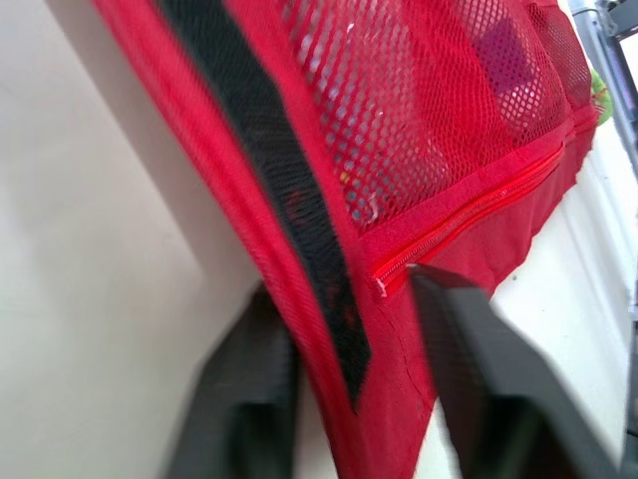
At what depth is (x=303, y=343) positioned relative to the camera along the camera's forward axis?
0.228ft

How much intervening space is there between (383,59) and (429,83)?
0.031m

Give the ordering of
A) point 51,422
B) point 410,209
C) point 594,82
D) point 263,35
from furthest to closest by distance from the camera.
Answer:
1. point 594,82
2. point 410,209
3. point 263,35
4. point 51,422

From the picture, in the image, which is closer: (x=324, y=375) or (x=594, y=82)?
(x=324, y=375)

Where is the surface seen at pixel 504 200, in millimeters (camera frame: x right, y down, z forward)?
(84, -19, 178)

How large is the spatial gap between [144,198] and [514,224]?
16.7 cm

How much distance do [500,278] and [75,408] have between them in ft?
0.549

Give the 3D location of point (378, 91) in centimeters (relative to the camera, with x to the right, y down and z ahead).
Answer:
(1.8, -4.6, 12.1)

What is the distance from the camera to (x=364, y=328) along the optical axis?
9.1 centimetres

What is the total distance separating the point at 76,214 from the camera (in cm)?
7.4

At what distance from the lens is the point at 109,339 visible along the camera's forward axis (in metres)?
0.073

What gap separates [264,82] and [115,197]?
3.9 cm

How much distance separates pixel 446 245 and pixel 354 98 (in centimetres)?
6.0

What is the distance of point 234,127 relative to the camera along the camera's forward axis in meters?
0.075

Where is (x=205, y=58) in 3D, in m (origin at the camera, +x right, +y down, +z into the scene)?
(-0.022, -0.034, 0.074)

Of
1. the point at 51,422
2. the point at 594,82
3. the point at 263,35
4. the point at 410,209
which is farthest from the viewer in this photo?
the point at 594,82

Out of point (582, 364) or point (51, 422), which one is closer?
point (51, 422)

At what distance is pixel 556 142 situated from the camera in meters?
0.225

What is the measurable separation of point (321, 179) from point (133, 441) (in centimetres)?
6.5

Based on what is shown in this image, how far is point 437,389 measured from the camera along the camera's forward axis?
74mm

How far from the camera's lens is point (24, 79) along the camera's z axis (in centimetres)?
7.4

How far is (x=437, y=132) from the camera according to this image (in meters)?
0.146
